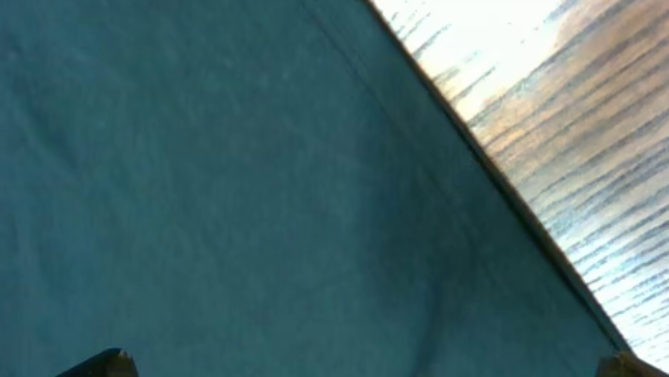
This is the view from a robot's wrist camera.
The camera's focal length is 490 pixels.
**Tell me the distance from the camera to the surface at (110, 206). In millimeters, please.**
Estimated at 242 mm.

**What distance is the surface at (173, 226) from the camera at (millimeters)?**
Roughly 229 mm.

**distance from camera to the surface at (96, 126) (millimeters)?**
225 mm from the camera.

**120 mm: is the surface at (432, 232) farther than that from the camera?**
Yes

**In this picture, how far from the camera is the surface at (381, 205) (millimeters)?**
Depth: 180 mm.

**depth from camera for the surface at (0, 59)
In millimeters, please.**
It's about 235 mm away.

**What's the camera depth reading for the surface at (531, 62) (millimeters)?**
It's roughly 141 mm from the lens.

